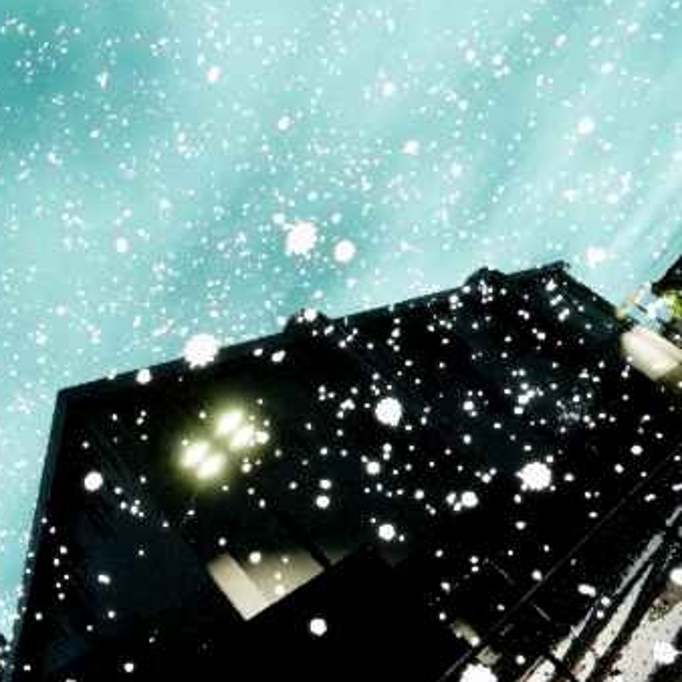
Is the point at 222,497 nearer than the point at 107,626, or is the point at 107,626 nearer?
the point at 222,497

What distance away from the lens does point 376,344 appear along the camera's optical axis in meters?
33.5

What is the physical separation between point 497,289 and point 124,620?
2974cm

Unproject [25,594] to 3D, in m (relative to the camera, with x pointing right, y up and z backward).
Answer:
(-14.19, -11.42, -26.02)

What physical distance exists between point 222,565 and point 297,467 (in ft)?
20.3

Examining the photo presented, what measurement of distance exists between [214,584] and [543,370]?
2622 cm

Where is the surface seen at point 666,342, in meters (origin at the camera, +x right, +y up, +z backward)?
(21.60, -0.55, -48.98)

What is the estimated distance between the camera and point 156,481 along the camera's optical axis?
19.6 metres

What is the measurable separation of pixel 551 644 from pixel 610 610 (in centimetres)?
617

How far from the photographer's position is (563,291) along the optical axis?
50.6 m

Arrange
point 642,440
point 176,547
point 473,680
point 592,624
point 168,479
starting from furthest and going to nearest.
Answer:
point 642,440 > point 168,479 > point 176,547 > point 592,624 > point 473,680

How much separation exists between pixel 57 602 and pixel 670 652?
2668 centimetres

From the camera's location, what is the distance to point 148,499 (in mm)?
19167

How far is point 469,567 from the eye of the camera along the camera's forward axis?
23.5m

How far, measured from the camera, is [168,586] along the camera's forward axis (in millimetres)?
20328

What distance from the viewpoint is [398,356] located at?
33.5 m

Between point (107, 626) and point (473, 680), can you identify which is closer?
point (473, 680)

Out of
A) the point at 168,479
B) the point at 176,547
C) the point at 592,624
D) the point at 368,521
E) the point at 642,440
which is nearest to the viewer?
the point at 592,624

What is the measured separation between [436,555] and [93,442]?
41.8ft

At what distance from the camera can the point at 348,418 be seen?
26.8m

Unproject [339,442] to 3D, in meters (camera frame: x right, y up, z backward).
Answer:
(-0.20, -4.21, -25.98)

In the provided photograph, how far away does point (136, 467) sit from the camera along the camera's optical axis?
19.7m

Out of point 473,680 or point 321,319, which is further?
point 321,319
